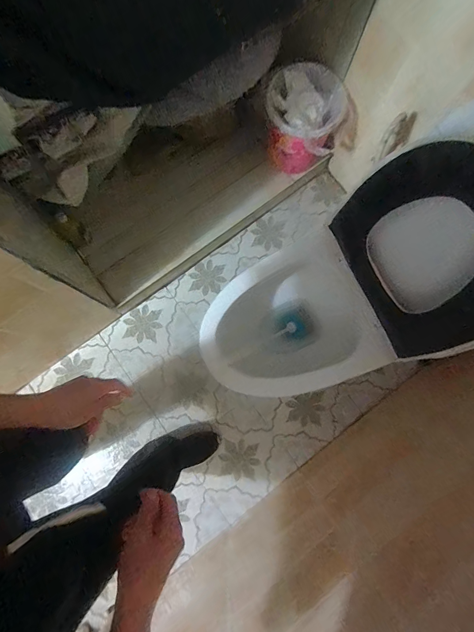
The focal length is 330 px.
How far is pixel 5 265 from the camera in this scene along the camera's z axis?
2.047ft

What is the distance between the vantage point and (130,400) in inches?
45.72

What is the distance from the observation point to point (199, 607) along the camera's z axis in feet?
2.614

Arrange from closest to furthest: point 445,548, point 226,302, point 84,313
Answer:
point 445,548, point 226,302, point 84,313

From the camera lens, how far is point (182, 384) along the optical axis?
3.836 feet

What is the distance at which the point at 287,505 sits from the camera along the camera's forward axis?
0.957 metres

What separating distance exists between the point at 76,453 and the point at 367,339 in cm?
68.7

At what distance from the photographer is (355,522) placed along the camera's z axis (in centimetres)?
69.2

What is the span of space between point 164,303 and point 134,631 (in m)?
0.953

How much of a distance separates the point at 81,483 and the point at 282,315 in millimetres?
822

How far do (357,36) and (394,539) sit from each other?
1136 mm

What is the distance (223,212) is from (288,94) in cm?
40.7

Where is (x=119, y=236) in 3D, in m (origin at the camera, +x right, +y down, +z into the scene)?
(-0.401, -0.270, 1.137)

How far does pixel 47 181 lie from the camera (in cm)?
84.6

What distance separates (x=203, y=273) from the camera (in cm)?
122.9

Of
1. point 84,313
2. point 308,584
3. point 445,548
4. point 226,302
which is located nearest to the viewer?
point 445,548

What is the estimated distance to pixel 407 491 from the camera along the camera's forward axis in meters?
0.671

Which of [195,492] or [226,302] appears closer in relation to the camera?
[226,302]

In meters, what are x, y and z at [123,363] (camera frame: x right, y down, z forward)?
(-0.398, 0.166, 1.170)

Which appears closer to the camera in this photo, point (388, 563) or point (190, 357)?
point (388, 563)

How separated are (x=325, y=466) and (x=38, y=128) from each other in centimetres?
112.4

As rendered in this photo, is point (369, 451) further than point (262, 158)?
No

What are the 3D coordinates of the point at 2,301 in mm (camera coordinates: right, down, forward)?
(-494, -31, 704)
